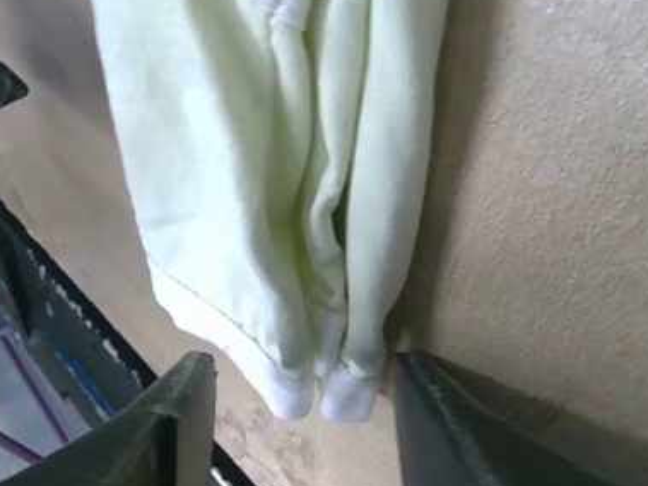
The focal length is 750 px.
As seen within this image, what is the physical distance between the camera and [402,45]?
10.4cm

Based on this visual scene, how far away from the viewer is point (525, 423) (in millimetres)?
130

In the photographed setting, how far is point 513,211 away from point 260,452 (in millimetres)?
160

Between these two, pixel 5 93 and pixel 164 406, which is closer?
pixel 164 406

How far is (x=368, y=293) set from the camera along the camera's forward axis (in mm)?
132

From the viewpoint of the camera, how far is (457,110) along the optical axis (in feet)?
0.37

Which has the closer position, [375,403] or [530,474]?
[530,474]

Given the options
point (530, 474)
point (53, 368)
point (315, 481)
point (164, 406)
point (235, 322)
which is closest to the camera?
point (530, 474)

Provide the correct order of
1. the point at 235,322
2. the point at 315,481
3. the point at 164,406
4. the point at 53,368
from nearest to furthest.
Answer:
the point at 164,406
the point at 235,322
the point at 315,481
the point at 53,368

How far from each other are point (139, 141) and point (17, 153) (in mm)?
202

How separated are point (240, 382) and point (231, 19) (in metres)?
0.14

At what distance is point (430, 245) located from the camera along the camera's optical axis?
0.13 m

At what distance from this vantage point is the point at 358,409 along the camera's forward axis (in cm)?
15.7

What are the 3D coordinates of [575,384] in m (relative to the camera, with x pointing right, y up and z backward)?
(0.039, -0.022, -0.116)

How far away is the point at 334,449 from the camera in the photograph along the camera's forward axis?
19.6 cm

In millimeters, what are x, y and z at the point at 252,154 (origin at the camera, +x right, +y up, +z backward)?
(-12, 15, -126)

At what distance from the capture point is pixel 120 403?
0.36 meters

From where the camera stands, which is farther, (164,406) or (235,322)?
(235,322)

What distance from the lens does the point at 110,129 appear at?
22.9 cm

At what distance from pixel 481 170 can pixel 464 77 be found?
1.4cm

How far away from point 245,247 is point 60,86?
14.2cm

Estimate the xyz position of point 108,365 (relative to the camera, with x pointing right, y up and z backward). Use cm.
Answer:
(-10.2, -5.8, -34.8)

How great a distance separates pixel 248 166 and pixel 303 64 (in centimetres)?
2.0
